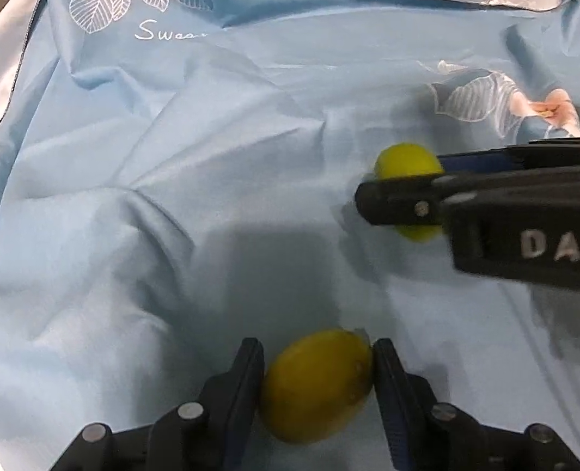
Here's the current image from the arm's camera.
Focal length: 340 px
Give the depth of pixel (251, 402) relative to the camera.
a) 2 inches
b) 7 inches
c) 4 inches
c)
Give the depth of pixel (91, 292) relative to the camera.
a) 3 inches
b) 2 inches
c) 5 inches
c)
Give the depth of pixel (378, 244) relative to the camera.
a) 13 inches
b) 6 inches
b)
Give the depth of pixel (358, 195) relative to the camera.
a) 3 inches
b) 5 inches
b)
Give the depth of pixel (169, 233) relative to the camera.
a) 6 inches
b) 12 inches
a)
Give the depth of pixel (181, 149) relative to the camera.
a) 17 inches
b) 11 inches
c) 26 inches
d) 7 inches
d)
Depth to pixel (305, 313), please.
a) 9 inches
b) 6 inches
b)
Work out how far pixel (91, 292) is from pixel (378, 244).
a) 3 inches
b) 2 inches
c) 5 inches
c)
